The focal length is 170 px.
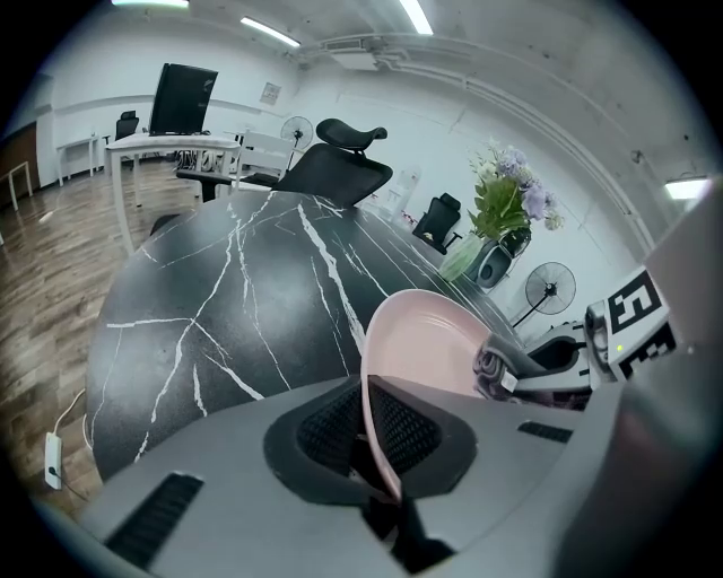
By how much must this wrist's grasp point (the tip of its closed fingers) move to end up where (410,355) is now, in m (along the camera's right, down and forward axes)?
(0.040, 0.008, 0.046)

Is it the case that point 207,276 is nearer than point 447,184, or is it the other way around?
point 207,276

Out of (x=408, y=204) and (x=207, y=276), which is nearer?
(x=207, y=276)

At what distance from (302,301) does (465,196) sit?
297.7cm

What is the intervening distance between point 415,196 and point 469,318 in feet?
9.530

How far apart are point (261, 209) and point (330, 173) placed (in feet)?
1.812

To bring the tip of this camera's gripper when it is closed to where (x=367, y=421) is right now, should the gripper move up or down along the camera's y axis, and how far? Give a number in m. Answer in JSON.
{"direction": "down", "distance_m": 0.031}

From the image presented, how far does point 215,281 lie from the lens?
12.2cm

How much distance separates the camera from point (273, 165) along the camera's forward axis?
102.0 centimetres

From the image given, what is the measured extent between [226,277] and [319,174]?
74.5 centimetres

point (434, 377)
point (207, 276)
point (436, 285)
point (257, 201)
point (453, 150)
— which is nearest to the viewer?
point (207, 276)

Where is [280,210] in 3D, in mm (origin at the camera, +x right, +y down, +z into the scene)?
(-147, -150, 278)

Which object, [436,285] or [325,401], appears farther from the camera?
[436,285]

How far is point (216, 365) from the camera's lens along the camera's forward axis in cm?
8.3

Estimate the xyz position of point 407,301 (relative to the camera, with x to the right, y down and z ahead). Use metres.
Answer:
(0.050, 0.011, 0.182)

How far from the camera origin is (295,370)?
0.352 ft

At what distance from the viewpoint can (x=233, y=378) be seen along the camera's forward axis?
0.274 feet

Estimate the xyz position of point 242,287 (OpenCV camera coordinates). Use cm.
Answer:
(-10.5, -0.4, 13.3)

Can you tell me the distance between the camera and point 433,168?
7.340ft

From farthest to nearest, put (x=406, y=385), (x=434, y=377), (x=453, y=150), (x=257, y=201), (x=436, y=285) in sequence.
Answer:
(x=453, y=150), (x=436, y=285), (x=257, y=201), (x=434, y=377), (x=406, y=385)

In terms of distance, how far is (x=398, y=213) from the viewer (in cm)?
267.2

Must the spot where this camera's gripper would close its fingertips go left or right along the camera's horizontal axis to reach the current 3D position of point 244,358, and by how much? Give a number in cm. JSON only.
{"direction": "left", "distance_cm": 8.5}

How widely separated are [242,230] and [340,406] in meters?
0.228

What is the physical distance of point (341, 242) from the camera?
0.287 metres

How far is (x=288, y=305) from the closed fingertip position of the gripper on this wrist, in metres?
0.090

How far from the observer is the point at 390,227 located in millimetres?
532

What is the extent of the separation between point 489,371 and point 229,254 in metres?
0.316
